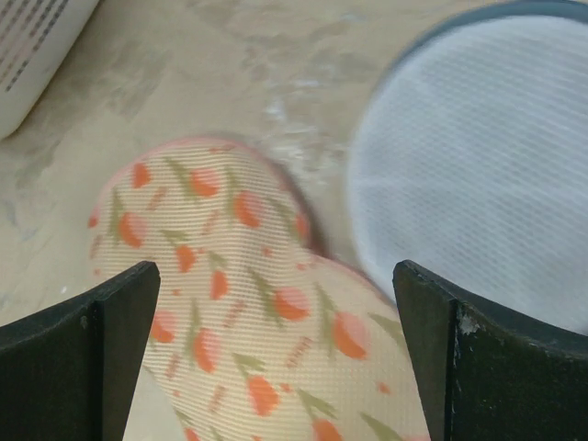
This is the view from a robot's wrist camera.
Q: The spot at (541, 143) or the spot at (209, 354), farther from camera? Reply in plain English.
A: I'd go with the spot at (209, 354).
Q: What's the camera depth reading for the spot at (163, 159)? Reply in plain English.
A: 315mm or so.
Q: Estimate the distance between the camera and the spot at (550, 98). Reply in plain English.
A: The depth is 168mm.
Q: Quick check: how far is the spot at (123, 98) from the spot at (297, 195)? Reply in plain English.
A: Close to 225mm.
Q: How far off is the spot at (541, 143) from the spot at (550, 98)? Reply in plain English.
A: Roughly 19mm in a straight line.
